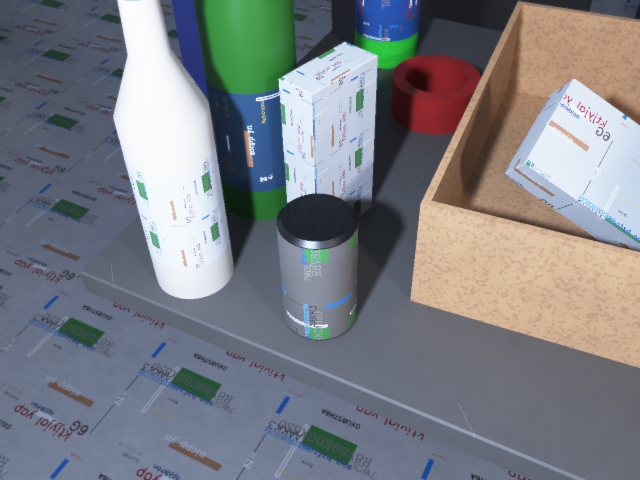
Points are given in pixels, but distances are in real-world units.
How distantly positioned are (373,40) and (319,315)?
0.48 metres

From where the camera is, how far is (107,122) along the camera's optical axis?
2.03 m

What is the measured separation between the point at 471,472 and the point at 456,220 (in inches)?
31.39

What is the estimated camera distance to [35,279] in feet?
5.17

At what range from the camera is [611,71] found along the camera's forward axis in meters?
0.83

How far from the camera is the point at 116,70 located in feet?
7.37

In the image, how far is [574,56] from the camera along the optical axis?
2.750 ft

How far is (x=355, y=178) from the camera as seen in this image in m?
0.69

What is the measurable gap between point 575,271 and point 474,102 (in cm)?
20.9

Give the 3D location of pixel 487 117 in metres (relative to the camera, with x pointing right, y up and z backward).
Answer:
(0.190, 0.139, -0.783)

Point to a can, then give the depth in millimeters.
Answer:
(318, 265), 545 millimeters

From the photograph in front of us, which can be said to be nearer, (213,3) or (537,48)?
(213,3)

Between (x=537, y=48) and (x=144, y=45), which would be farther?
(x=537, y=48)

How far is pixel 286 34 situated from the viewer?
0.61m

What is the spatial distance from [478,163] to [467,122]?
152mm

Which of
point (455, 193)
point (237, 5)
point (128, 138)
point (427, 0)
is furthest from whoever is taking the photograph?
point (427, 0)

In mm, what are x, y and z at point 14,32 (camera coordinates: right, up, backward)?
(-1087, 738, -2452)

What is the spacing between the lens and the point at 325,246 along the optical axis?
1.748 feet
